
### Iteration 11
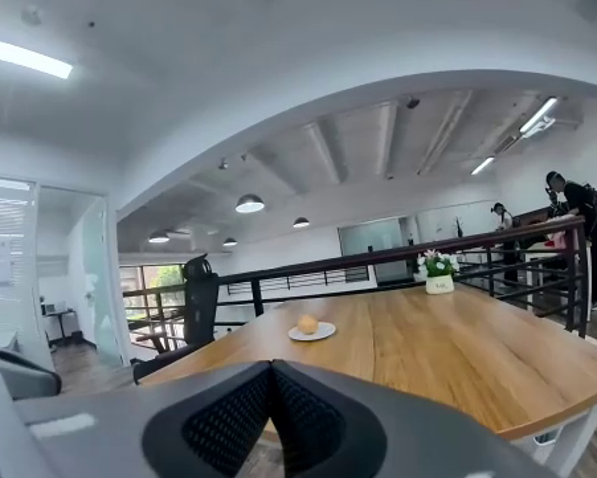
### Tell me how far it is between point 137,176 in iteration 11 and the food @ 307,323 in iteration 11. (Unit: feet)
9.3 feet

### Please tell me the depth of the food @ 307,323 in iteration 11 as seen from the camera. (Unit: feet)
1.9 feet


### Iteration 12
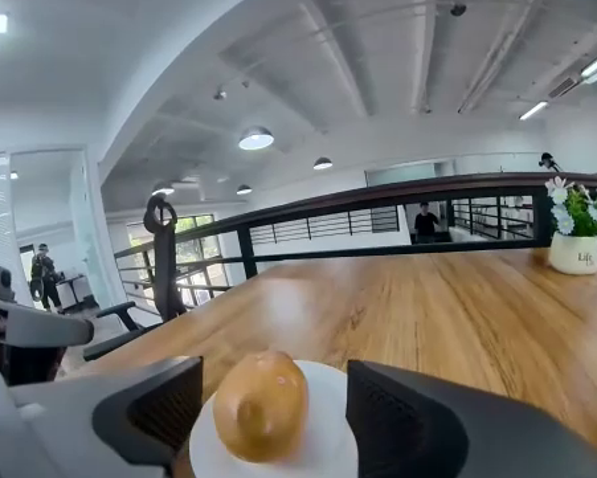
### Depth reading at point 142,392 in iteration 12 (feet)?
0.1 feet

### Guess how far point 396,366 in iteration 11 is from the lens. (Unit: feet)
1.1 feet

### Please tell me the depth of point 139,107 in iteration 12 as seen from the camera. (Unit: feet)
4.1 feet

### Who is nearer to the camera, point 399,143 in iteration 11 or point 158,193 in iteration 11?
point 158,193 in iteration 11

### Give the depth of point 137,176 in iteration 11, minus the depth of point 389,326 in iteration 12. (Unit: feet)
6.0 feet

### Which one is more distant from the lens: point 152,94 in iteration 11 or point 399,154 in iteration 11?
point 399,154 in iteration 11

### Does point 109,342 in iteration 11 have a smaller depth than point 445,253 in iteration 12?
nope

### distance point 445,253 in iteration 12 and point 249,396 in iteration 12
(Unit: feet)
2.1 feet

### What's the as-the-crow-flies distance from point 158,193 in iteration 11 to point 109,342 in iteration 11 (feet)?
7.2 feet

